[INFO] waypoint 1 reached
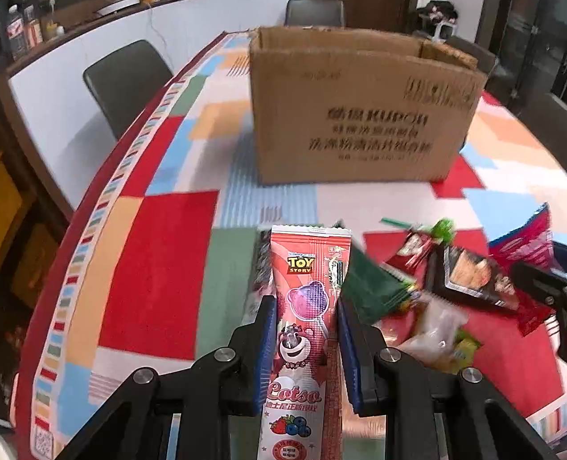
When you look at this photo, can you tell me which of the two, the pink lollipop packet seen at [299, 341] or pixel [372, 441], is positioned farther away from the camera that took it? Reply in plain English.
Given the pink lollipop packet seen at [299, 341] and pixel [372, 441], the farther one from the lens is pixel [372, 441].
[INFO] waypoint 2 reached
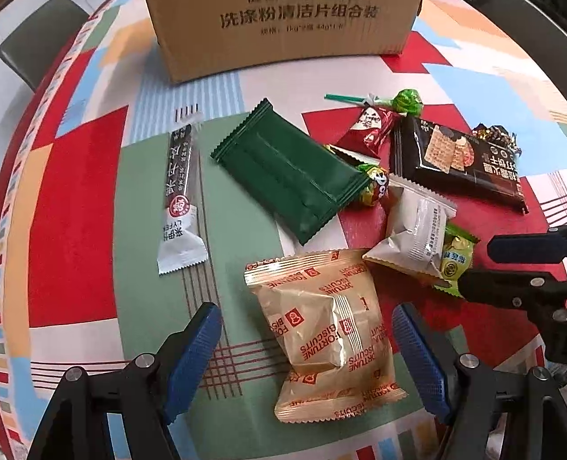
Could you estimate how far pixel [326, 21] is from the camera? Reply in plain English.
Measured from the camera, pixel [326, 21] is 0.181 m away.
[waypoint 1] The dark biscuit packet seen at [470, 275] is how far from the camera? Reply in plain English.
The distance between the camera and the dark biscuit packet seen at [470, 275] comes out to 0.204 m.
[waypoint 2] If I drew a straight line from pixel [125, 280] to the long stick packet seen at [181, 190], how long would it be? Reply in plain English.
Going straight from pixel [125, 280] to the long stick packet seen at [181, 190] covers 0.066 m.
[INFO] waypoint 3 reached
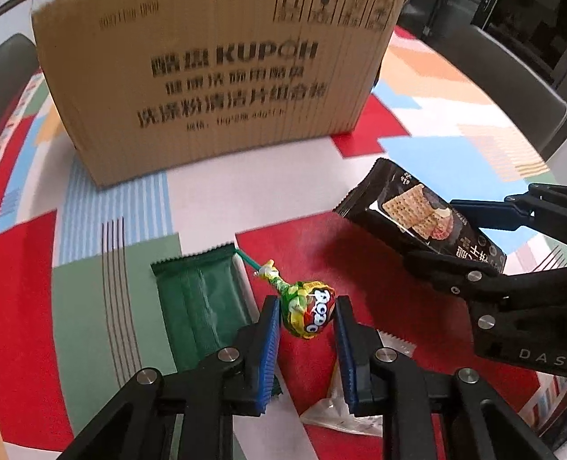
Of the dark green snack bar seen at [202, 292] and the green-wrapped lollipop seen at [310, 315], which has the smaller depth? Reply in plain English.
In the comparison between the dark green snack bar seen at [202, 292] and the green-wrapped lollipop seen at [310, 315], the closer to the camera is the green-wrapped lollipop.
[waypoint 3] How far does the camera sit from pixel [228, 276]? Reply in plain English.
The distance between the camera and pixel [228, 276] comes out to 0.156 m.
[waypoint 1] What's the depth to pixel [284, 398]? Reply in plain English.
The distance from the camera to pixel [284, 398] is 0.099 m.
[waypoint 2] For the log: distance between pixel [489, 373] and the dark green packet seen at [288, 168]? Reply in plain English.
The straight-line distance between pixel [489, 373] and the dark green packet seen at [288, 168] is 0.141 m.
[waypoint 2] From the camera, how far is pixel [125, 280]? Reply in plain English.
Pixel [125, 280] appears at a camera distance of 0.150 m.
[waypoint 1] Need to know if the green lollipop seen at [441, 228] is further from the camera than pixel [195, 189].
no
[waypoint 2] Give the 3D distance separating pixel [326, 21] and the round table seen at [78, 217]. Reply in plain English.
From pixel [326, 21] to the round table seen at [78, 217] it is 0.253 m.
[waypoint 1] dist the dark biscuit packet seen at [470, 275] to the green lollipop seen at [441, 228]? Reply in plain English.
In the real scene, the dark biscuit packet seen at [470, 275] and the green lollipop seen at [441, 228] are separated by 0.054 m, point to point.
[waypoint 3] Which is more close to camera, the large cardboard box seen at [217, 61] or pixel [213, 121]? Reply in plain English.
The nearer to the camera, of the large cardboard box seen at [217, 61] and pixel [213, 121], is the large cardboard box seen at [217, 61].
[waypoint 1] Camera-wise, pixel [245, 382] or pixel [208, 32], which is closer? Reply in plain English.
Between pixel [245, 382] and pixel [208, 32], the one closer to the camera is pixel [245, 382].
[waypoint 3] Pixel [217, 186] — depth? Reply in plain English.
The estimated depth of pixel [217, 186] from the camera is 0.199 m.
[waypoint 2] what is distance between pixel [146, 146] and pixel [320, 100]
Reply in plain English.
The distance of pixel [146, 146] from pixel [320, 100] is about 0.142 m.
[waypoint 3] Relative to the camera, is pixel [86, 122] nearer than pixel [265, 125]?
yes
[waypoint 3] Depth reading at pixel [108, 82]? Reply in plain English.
Along the camera's viewing axis, pixel [108, 82] is 0.117 m out.
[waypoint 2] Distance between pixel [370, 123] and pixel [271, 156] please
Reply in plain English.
Straight-line distance, pixel [370, 123] to pixel [271, 156]: 0.070 m.
